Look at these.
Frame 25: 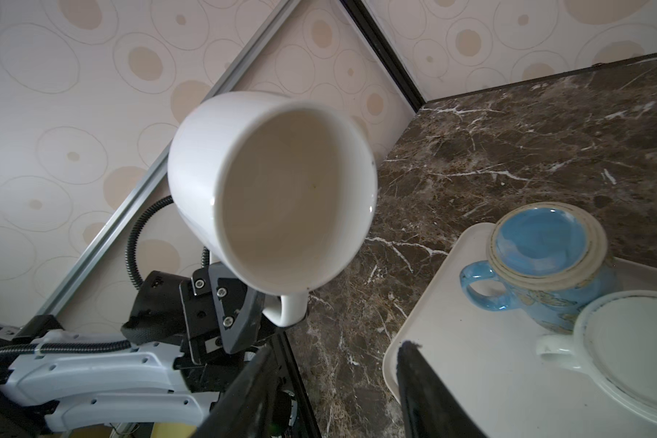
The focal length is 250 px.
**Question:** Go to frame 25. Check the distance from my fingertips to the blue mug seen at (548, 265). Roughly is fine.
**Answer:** It measures 203 mm.

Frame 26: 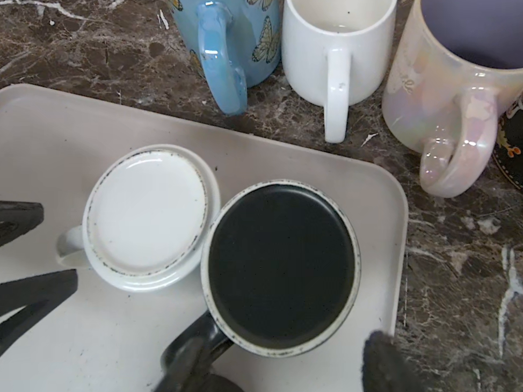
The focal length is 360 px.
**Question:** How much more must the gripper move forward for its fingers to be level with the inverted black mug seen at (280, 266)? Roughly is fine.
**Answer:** Estimated 73 mm.

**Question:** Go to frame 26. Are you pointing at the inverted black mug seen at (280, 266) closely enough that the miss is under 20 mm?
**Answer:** no

